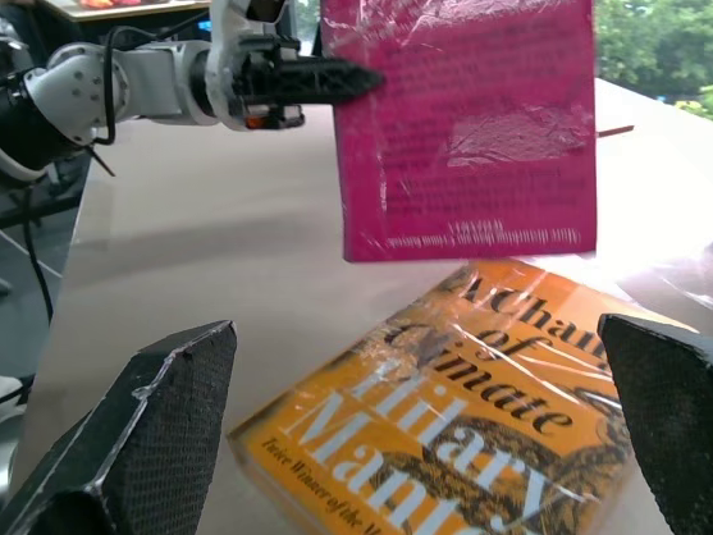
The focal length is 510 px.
Can you tell if pixel column 456, row 515 is more than 9 cm away from the camera? (yes/no) Answer: yes
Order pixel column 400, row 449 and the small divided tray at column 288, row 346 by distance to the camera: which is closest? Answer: I can't see the small divided tray here.
Is the gap between the camera and the book at column 466, row 114 smaller than 20 cm? (yes/no) Answer: no
Say the depth of pixel column 617, row 88. Answer: About 65.5 cm.
